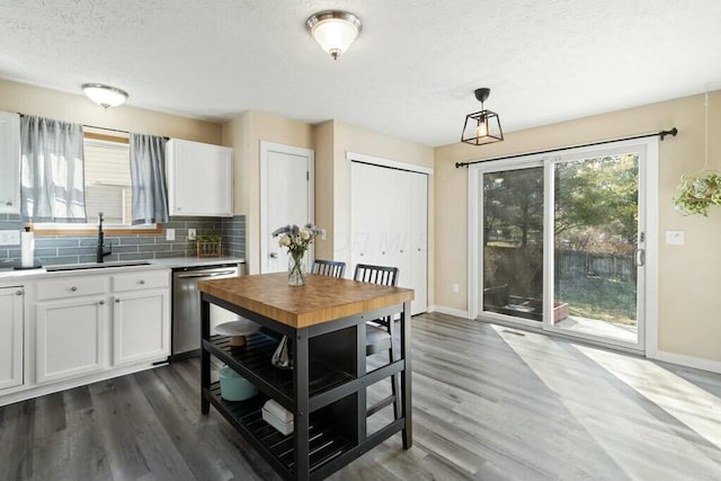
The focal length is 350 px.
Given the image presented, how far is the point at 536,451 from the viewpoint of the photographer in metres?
2.02

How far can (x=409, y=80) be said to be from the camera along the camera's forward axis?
290 centimetres

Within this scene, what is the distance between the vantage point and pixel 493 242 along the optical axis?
475cm

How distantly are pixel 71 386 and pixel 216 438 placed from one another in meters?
1.58

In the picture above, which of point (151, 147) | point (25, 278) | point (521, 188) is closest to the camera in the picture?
point (25, 278)

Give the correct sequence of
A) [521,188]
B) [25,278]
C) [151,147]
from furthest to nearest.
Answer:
[521,188]
[151,147]
[25,278]

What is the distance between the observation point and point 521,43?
230 cm

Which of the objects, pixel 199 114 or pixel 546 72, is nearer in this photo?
pixel 546 72

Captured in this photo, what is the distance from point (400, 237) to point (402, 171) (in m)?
0.89

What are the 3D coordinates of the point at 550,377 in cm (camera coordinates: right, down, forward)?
(160, 116, 298)

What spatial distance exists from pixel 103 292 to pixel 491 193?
4422 mm

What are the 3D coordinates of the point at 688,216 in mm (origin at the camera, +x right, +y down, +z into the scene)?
(3009, -217, 3244)

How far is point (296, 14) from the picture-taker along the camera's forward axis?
2002 mm

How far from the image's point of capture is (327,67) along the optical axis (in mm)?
2678

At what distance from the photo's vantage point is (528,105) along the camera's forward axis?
347 centimetres

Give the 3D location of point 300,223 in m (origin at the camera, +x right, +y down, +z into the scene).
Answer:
(-0.69, -0.19, 4.07)

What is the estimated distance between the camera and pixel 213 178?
379cm

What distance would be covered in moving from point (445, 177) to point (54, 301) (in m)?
4.54

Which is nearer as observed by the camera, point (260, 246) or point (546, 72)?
point (546, 72)

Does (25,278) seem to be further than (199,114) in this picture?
No

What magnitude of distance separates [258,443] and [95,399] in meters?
1.67

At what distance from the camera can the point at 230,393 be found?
226cm

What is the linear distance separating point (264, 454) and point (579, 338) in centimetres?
368
